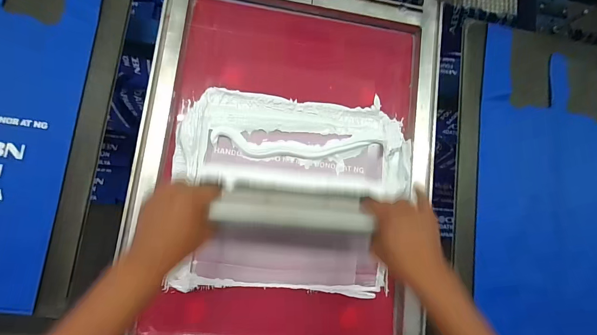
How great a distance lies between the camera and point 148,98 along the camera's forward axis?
0.474 m

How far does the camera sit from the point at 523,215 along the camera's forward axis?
0.598 m

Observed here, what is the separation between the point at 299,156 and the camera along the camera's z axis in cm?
51.6

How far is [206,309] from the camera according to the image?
51.5 centimetres

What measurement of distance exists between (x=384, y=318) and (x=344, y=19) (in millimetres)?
524

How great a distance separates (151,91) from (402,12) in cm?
44.6

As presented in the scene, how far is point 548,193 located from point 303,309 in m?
0.503

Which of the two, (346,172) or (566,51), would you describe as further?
(566,51)

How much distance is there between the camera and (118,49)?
0.508 meters

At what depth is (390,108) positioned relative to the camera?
0.548m

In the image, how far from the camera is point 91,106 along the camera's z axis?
48.4 cm

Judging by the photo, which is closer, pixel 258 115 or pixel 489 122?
pixel 258 115

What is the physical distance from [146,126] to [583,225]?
78.2 centimetres

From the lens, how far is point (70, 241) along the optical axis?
457mm

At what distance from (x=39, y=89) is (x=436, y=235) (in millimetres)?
660

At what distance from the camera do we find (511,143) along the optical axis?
0.583 metres

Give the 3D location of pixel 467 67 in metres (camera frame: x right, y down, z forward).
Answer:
(0.315, -0.186, 0.569)

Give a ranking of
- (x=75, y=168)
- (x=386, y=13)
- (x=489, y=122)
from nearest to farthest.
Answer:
1. (x=75, y=168)
2. (x=386, y=13)
3. (x=489, y=122)

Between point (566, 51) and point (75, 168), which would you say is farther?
point (566, 51)

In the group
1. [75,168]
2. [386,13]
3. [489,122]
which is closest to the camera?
[75,168]

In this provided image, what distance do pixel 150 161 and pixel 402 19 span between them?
487 mm

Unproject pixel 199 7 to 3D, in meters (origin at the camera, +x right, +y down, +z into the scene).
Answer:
(-0.169, -0.273, 0.522)

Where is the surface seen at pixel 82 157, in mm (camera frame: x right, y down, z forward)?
(-335, -16, 473)
